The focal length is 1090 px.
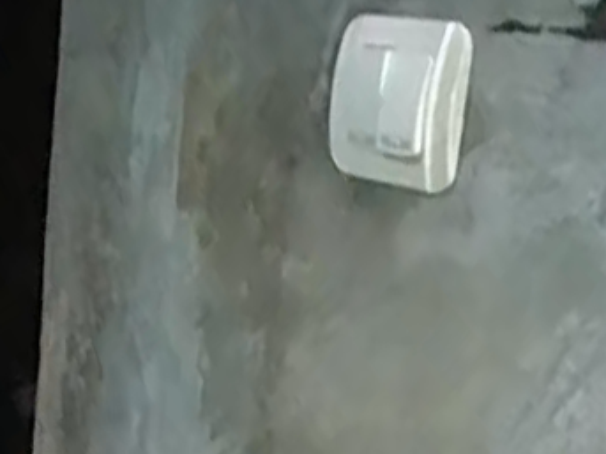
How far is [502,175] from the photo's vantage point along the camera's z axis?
49.9 centimetres

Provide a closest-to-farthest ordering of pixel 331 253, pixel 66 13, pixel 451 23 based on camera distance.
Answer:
pixel 451 23
pixel 331 253
pixel 66 13

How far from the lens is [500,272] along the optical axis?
1.635ft

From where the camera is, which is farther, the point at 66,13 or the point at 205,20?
the point at 66,13

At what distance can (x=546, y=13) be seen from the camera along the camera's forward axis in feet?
1.559

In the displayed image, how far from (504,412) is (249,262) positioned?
0.672 feet

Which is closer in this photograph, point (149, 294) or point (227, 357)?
point (227, 357)

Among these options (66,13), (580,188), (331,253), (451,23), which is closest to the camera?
(580,188)

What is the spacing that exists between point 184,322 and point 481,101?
0.271 m

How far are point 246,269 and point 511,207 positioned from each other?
20.3 cm

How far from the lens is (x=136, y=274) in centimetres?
73.8

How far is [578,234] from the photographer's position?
46.9cm

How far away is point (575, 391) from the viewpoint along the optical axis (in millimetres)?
472

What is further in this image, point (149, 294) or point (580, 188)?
point (149, 294)

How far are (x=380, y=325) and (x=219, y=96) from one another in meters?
0.212

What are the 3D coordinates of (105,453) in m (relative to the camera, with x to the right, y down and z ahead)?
(-0.139, 0.159, 0.757)

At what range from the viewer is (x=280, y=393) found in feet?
2.029

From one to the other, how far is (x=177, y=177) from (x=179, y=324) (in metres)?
0.096

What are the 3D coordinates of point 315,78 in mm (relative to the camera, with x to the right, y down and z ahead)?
(7, -81, 596)

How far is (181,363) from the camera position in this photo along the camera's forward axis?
27.52 inches

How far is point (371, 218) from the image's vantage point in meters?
0.555

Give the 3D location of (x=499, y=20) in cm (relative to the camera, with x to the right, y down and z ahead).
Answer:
(8.9, -9.4, 49.8)

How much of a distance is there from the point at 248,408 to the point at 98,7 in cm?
31.7
